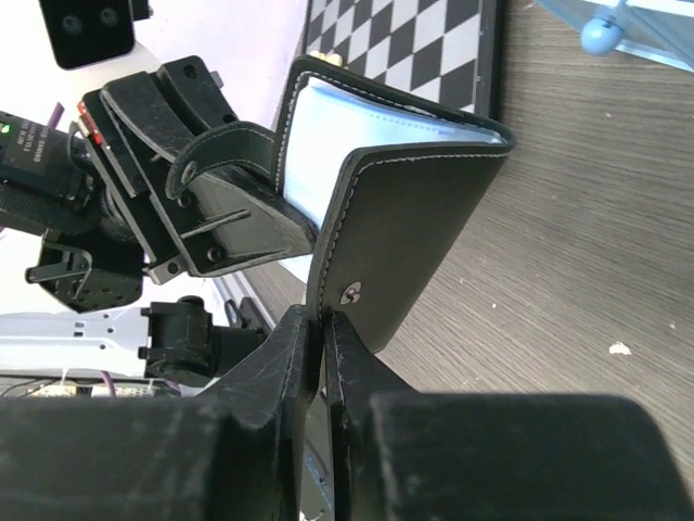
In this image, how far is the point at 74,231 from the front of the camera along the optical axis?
0.291 meters

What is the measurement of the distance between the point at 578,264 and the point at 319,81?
0.645 feet

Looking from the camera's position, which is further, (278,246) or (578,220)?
(578,220)

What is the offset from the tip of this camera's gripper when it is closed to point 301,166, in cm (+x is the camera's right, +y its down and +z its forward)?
(-0.7, -5.1, 2.0)

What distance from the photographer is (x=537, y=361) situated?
28.2 centimetres

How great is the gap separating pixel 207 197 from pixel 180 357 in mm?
322

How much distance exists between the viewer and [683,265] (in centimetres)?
22.9

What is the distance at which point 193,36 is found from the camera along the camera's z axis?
668 mm

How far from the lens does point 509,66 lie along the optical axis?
0.339 m

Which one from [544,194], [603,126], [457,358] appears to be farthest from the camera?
[457,358]

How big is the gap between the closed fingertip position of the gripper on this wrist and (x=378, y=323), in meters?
0.027

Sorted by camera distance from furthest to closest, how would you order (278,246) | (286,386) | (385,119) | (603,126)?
(603,126) > (278,246) > (385,119) > (286,386)

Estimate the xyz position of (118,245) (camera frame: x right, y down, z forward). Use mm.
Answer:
(-162, -10, 323)

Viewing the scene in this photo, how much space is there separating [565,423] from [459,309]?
0.313m

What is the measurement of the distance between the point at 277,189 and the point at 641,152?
198 mm

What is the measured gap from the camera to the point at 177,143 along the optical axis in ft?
0.679

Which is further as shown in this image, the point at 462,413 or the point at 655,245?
the point at 655,245

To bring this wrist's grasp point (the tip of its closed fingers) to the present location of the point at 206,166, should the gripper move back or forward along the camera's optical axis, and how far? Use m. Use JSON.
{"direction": "forward", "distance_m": 0.029}

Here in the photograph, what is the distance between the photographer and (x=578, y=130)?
0.286 m

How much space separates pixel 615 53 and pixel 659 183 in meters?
0.086

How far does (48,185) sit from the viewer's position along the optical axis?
267 millimetres

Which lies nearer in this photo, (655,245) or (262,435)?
(262,435)

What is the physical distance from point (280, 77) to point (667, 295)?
64.6cm

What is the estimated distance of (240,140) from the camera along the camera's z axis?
182 millimetres

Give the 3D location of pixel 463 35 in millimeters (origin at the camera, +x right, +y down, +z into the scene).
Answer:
(87, -169, 355)

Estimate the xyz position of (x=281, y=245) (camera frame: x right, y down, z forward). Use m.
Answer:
(-0.028, -0.006, 0.197)

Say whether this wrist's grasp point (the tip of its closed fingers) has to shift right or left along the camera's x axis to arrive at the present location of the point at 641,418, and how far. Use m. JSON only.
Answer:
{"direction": "right", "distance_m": 0.031}
